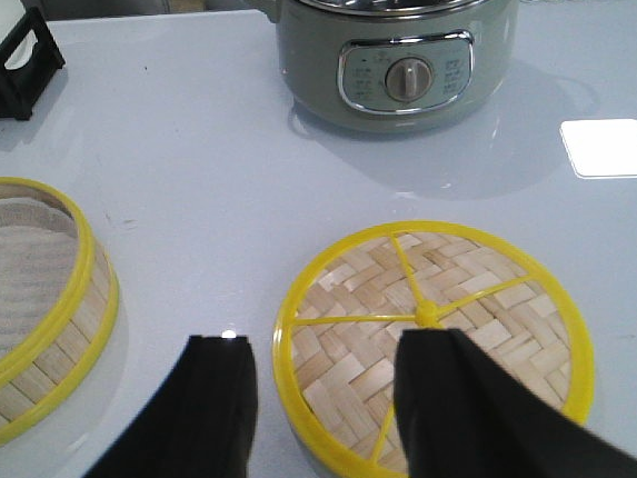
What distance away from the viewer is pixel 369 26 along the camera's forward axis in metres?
0.451

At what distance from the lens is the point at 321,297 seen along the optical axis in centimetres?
41.4

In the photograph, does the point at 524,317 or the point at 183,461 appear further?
the point at 524,317

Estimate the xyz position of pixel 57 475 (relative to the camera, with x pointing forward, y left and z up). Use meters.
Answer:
(0.366, 0.172, -0.155)

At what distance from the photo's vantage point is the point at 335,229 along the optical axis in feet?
1.598

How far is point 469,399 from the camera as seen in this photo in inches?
3.46

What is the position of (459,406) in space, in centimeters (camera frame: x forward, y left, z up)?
(8.7, -2.2, -2.6)

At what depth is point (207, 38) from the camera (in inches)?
27.96

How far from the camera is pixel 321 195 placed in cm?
51.5

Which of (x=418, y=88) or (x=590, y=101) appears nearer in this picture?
(x=418, y=88)

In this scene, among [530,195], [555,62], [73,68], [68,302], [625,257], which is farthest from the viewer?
[73,68]

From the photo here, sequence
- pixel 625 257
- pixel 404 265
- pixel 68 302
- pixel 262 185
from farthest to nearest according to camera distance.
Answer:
pixel 262 185 > pixel 625 257 > pixel 404 265 > pixel 68 302

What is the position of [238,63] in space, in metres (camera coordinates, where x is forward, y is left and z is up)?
(0.667, 0.098, 0.215)

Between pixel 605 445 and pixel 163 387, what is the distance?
65mm

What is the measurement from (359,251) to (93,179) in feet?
0.954

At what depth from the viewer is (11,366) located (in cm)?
35.1

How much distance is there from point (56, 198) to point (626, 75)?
587mm

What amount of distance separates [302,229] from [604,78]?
37.9 centimetres

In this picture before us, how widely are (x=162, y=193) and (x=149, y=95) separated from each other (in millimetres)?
172

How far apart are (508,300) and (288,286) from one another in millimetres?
170

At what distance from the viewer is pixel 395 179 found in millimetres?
521

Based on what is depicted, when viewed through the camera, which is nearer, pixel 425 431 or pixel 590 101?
pixel 425 431

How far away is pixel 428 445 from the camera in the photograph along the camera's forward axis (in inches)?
3.18
